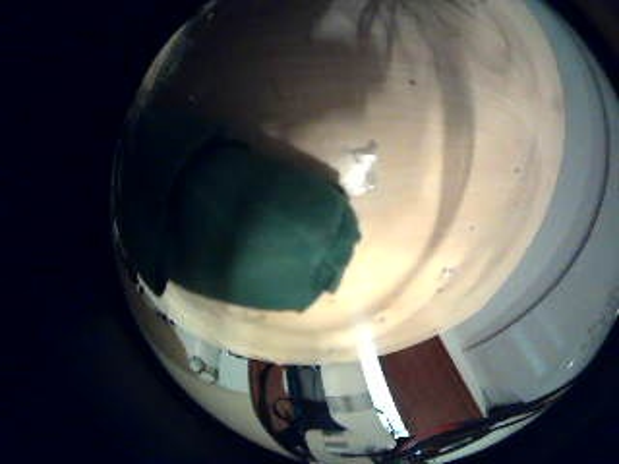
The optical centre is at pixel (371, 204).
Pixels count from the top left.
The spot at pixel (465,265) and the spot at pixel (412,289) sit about 0.039 m from each other.
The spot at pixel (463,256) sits 0.073 m from the camera.
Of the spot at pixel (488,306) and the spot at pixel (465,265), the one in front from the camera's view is the spot at pixel (465,265).
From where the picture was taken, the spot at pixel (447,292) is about 0.092 m away.
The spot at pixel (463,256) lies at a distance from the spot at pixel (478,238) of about 0.013 m.
